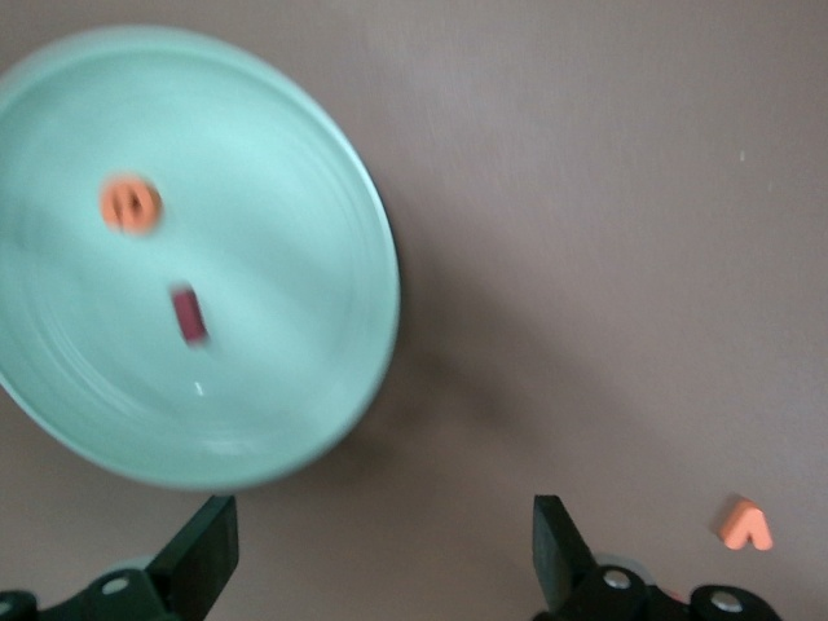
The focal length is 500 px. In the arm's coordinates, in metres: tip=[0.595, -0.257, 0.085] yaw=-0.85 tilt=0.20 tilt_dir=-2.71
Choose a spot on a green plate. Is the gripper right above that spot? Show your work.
Green plate: pixel (286, 170)
Where the gripper would land: (406, 392)
Error right in the image: about -0.049 m
Error up in the image: about 0.107 m
Image right, in the arm's axes = (cos(yaw), sin(yaw)) = (cos(-0.85), sin(-0.85)) = (0.660, -0.751)
Image up, in the arm's axes = (-sin(yaw), cos(yaw)) = (0.751, 0.660)
Move = error right * image right + error up * image up = -0.049 * (0.660, -0.751) + 0.107 * (0.751, 0.660) = (0.048, 0.107) m
Goal = tip + move = (0.595, -0.257) + (0.048, 0.107) = (0.643, -0.150) m
Length of the move = sqrt(0.048^2 + 0.107^2) = 0.117 m
Lined up (within 0.02 m)? 0.117 >= 0.02, so no
